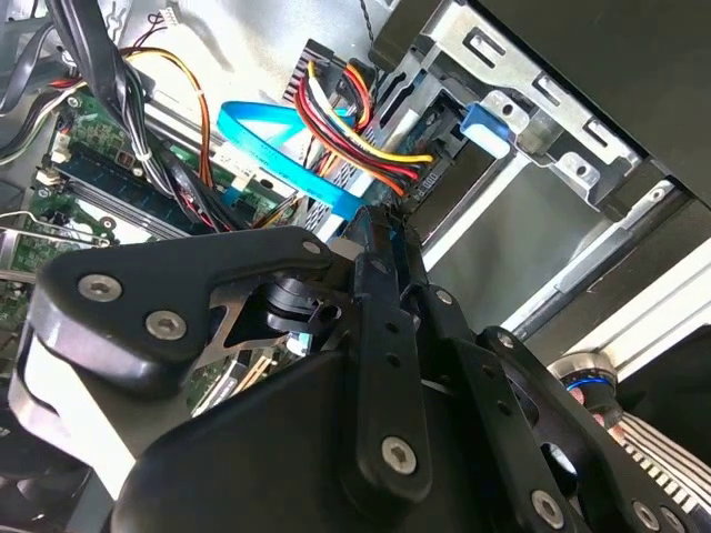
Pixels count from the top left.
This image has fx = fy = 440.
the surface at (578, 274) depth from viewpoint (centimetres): 16
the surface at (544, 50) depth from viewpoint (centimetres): 12
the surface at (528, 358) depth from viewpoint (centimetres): 11
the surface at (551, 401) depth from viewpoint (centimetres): 10
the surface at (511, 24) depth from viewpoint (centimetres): 11
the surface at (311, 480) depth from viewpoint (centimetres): 6
